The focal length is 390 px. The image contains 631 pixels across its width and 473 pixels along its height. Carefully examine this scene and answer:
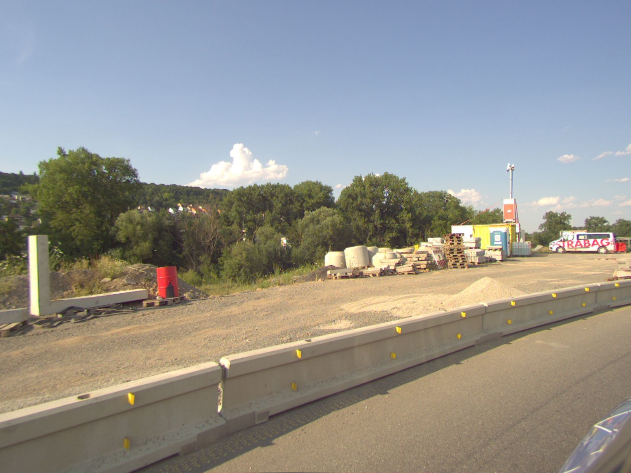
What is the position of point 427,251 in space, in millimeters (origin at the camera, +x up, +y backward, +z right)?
(-711, -19336, 5388)

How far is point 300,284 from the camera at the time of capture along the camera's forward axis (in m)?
14.8

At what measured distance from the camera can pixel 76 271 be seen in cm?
1115

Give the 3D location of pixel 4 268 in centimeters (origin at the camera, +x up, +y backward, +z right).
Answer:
(-80, -965, -802)

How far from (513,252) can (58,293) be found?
32.1 metres

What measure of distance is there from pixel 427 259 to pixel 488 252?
10601 mm

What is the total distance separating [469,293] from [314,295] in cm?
458

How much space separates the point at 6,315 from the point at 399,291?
9.66 metres

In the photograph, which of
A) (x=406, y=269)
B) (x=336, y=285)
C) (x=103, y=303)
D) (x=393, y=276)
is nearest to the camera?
(x=103, y=303)

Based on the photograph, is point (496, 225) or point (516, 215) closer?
point (496, 225)

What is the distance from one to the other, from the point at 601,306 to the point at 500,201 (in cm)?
3525

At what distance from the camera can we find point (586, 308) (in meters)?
7.38

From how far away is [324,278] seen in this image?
15939mm

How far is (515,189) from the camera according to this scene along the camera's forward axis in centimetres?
3924

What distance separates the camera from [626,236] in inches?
1705

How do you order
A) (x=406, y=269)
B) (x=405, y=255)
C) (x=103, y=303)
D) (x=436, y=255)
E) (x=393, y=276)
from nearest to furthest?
1. (x=103, y=303)
2. (x=393, y=276)
3. (x=406, y=269)
4. (x=436, y=255)
5. (x=405, y=255)

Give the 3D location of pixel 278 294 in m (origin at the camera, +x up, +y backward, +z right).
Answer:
(-1.65, -11.50, -1.11)

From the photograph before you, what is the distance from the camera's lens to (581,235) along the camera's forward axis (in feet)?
130

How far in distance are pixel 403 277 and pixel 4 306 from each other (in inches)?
488

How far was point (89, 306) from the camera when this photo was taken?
31.4 ft

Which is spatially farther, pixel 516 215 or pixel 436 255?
pixel 516 215

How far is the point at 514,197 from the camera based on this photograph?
127 ft
